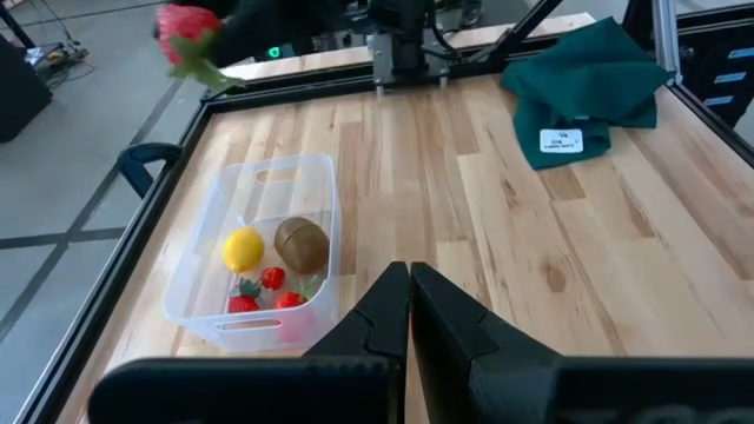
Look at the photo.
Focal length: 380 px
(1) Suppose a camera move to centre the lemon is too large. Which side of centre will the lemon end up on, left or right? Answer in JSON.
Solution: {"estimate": "right"}
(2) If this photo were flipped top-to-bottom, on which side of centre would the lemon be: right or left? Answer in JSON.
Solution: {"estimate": "left"}
